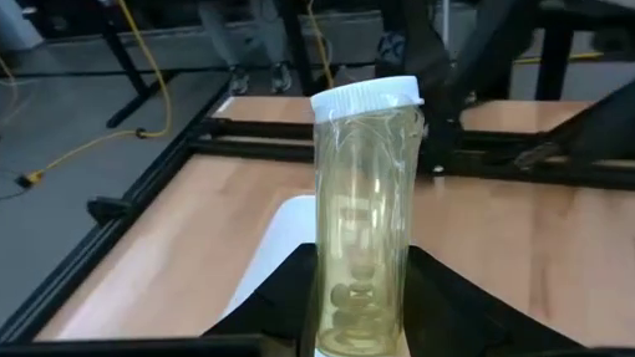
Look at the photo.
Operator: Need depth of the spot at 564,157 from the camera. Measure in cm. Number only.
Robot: 49.2
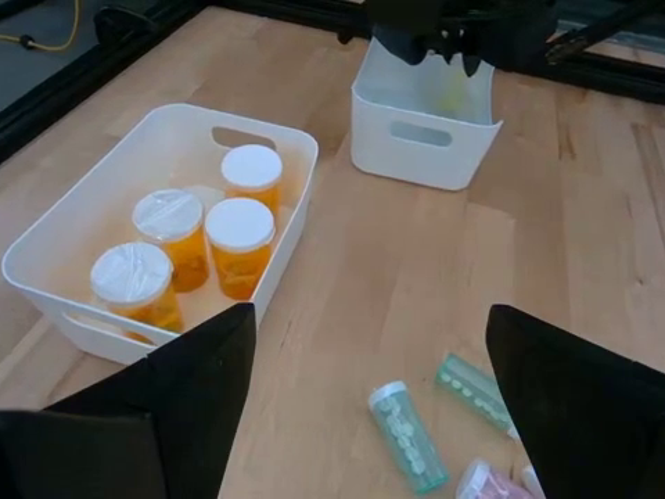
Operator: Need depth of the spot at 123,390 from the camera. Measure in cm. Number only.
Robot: 6.5
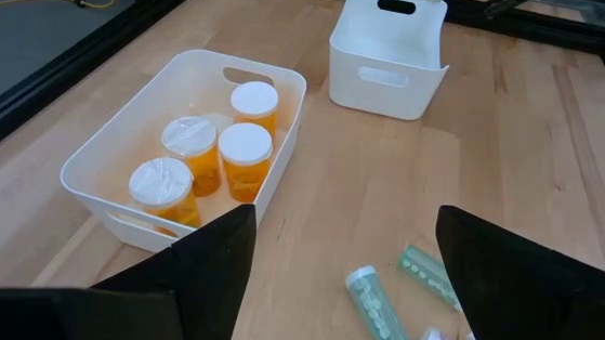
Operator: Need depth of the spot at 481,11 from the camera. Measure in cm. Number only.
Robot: 63.7
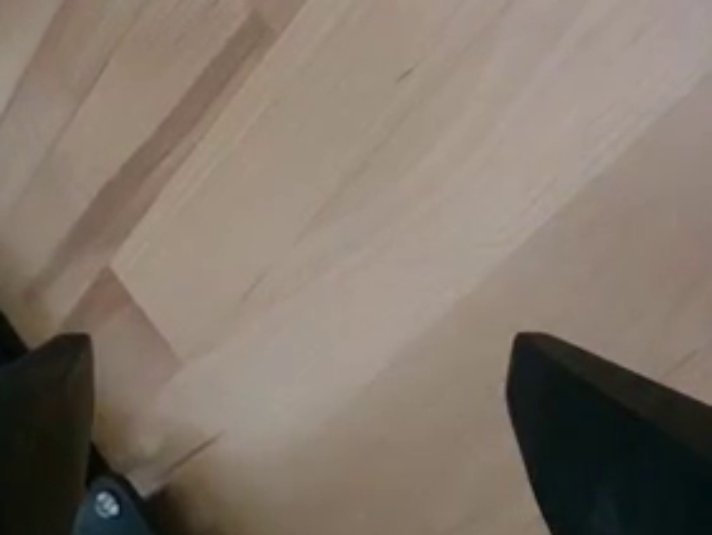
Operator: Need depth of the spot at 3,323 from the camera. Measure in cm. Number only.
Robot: 31.0
